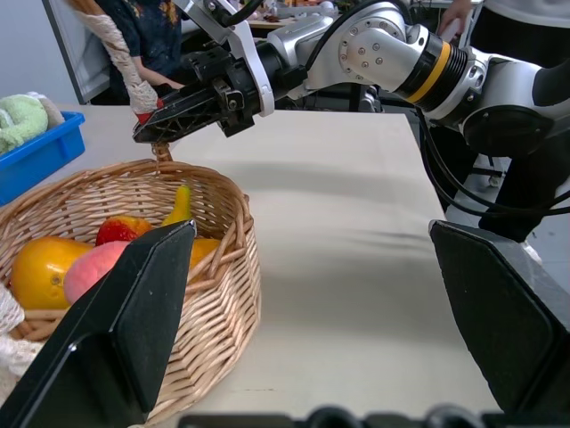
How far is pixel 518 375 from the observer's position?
67 millimetres

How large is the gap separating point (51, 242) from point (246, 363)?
0.614 feet

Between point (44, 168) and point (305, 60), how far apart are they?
465 millimetres

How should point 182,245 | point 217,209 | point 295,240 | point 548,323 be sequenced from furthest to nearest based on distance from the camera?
point 295,240 > point 217,209 > point 182,245 > point 548,323

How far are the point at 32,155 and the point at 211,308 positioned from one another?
46.2cm

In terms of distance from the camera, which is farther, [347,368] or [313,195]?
[313,195]

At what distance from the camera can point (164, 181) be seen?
0.341 meters

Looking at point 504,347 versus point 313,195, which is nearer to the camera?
point 504,347

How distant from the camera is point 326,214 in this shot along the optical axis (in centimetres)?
43.4

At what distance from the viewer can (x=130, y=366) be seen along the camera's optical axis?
0.063 m

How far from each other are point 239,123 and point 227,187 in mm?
58

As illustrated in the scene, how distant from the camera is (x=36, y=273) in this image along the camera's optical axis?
0.269 metres

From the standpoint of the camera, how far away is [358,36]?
0.270 metres

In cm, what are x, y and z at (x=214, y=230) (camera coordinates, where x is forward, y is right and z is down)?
(33.4, -6.7, 1.3)

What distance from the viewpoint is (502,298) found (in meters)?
0.071

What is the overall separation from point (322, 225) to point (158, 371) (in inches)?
13.82

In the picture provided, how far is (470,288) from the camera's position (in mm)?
83

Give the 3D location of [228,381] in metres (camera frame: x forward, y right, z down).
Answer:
(0.263, -0.043, 0.124)

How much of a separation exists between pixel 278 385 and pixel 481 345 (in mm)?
212

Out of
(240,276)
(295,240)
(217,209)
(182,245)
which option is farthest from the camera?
(295,240)

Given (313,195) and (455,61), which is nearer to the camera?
(455,61)

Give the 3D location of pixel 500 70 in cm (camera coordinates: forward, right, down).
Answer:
(28.1, 17.6, -12.0)

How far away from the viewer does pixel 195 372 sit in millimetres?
233
